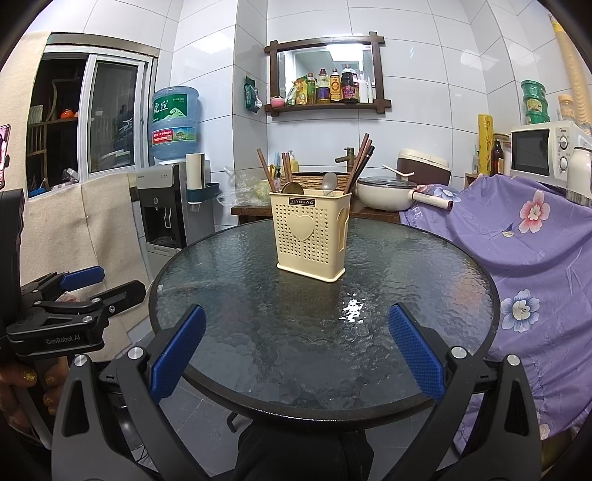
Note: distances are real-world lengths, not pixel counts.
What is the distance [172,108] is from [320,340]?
3.771 ft

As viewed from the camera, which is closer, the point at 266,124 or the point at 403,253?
the point at 403,253

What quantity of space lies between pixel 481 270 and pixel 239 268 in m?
0.558

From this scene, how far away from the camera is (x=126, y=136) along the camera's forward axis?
957 millimetres

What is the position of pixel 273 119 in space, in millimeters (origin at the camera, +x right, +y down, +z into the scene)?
(-143, -784, 1351)

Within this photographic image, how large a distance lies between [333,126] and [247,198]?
687 mm

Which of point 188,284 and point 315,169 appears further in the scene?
point 315,169

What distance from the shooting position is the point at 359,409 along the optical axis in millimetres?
168

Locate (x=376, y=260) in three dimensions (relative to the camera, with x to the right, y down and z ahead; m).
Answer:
(0.184, 0.048, 0.494)

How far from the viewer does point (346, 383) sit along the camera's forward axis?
204 mm

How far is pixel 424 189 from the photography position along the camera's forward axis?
0.900 metres

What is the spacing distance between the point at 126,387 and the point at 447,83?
5.432ft

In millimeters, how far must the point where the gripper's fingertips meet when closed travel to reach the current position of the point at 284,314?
216

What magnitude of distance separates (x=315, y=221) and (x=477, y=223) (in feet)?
2.315

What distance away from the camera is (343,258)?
0.431 m

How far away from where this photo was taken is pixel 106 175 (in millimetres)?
823

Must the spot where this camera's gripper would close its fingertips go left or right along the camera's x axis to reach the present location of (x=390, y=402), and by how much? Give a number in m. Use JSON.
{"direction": "right", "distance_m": 0.095}

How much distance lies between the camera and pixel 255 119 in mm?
1227

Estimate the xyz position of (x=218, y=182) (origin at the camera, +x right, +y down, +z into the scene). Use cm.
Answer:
(-42.0, -30.4, 116.1)

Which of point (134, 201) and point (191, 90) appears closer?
point (191, 90)

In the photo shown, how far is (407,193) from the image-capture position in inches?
33.72

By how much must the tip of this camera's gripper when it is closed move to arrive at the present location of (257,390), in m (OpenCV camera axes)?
(-0.041, 0.122, 0.070)

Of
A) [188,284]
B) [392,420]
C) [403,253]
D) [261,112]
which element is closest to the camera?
[392,420]

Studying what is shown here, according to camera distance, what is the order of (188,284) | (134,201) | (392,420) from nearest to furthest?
(392,420)
(188,284)
(134,201)

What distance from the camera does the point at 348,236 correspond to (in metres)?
0.646

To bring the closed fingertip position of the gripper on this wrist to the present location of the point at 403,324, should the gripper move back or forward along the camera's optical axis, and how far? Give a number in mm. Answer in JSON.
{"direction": "back", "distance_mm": 32}

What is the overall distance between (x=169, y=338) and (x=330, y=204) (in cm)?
31.9
